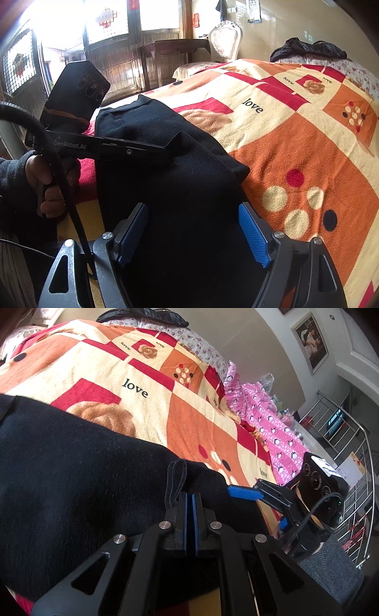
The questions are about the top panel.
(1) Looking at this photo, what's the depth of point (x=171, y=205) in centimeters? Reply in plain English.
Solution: Roughly 12.1 centimeters from the viewpoint.
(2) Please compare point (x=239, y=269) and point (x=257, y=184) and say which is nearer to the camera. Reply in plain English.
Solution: Going with point (x=239, y=269).
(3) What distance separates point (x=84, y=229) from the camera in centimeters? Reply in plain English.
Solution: Estimated at 11.9 centimeters.
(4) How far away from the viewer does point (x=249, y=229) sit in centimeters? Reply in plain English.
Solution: Approximately 8.7 centimeters.
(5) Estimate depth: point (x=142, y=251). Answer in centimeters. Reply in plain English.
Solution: Around 9.7 centimeters.
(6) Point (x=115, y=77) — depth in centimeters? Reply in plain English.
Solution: Roughly 182.0 centimeters.
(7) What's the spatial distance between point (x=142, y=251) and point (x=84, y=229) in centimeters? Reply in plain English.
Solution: Straight line: 8.3 centimeters.
